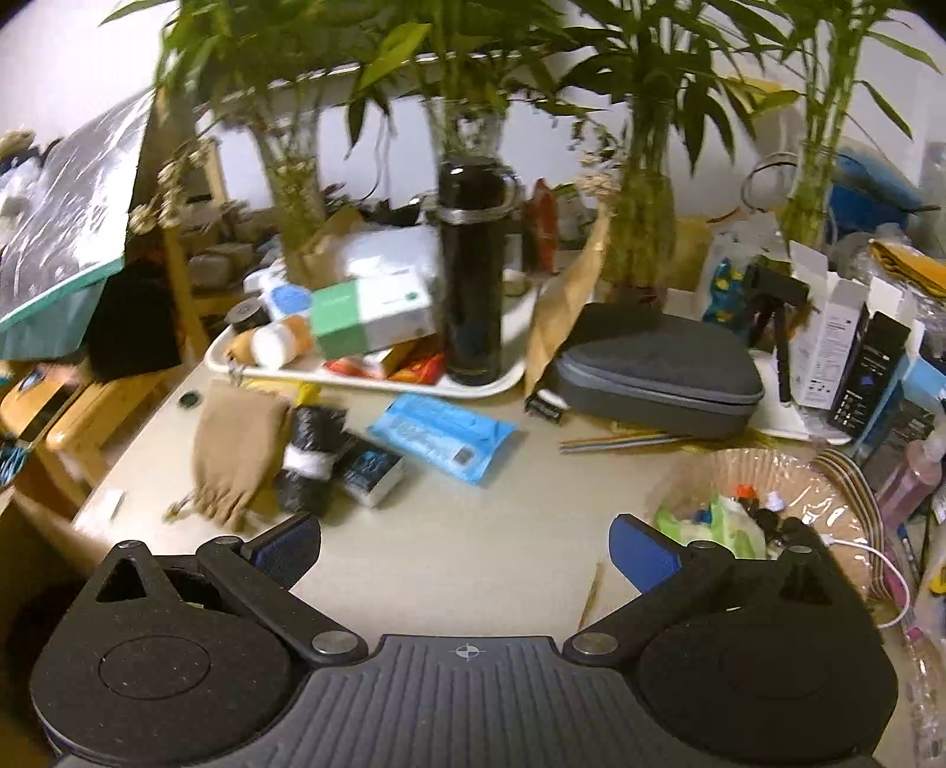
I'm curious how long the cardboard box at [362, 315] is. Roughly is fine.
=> Approximately 13 centimetres
